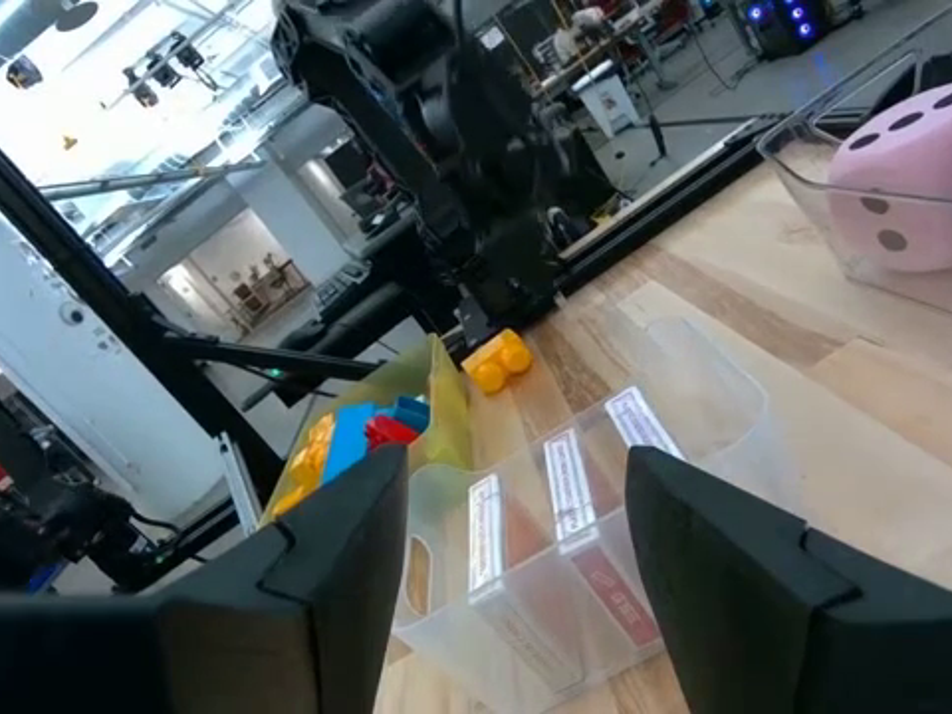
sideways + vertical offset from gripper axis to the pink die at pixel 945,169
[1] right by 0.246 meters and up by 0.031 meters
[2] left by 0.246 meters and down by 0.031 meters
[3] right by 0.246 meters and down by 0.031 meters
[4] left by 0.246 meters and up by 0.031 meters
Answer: 1
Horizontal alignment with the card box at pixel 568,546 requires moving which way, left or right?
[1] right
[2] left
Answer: 1
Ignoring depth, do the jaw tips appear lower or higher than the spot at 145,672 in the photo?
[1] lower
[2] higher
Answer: 2
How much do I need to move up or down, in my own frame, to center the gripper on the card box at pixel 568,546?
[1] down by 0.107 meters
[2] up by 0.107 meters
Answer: 1
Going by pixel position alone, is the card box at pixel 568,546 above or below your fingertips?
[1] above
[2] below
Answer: 2
